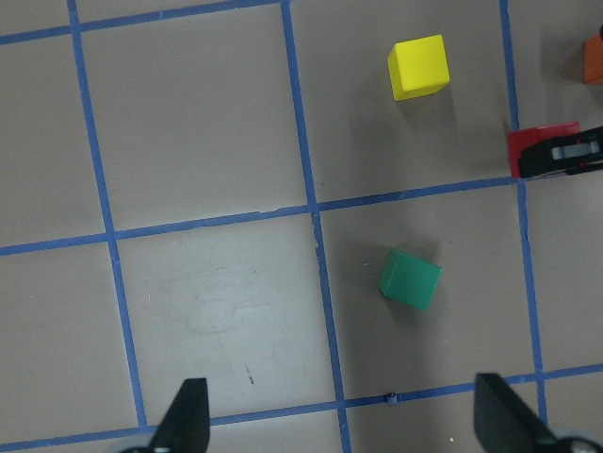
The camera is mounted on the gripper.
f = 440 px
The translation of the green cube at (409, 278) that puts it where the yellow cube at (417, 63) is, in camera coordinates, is 5 millimetres to the right, 220 millimetres up and 18 millimetres back.
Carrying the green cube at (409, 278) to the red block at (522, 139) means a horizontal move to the right in the frame.
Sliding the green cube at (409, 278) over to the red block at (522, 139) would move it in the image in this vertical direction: up.
